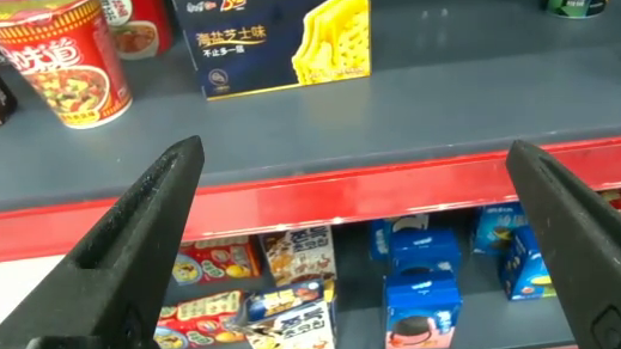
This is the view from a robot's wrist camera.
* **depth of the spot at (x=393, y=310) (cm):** 48.7
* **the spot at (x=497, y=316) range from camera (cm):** 57.8
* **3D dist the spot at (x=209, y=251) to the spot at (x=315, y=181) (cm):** 32.9
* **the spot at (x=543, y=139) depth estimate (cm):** 28.2
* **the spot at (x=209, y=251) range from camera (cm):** 55.0
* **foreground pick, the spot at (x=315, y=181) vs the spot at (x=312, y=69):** spot at (x=315, y=181)
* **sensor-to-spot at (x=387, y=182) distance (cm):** 27.5
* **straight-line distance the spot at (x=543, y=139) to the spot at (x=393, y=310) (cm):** 29.3
